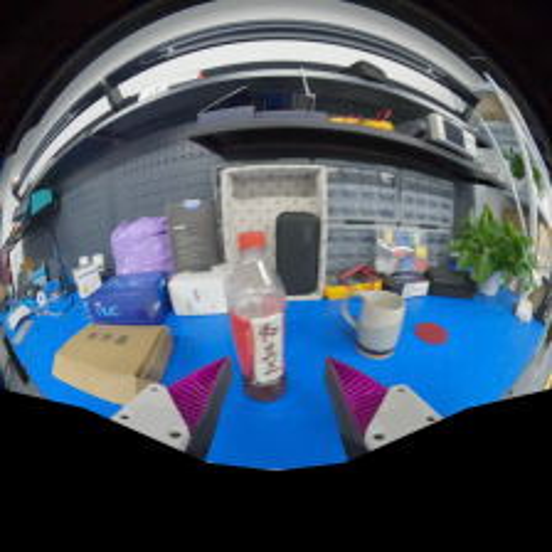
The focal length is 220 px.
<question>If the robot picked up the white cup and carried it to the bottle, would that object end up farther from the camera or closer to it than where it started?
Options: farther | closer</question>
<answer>closer</answer>
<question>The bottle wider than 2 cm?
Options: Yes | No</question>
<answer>Yes</answer>
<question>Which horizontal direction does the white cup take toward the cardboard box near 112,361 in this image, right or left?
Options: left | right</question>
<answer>left</answer>
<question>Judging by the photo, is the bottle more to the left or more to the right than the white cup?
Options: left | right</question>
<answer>left</answer>
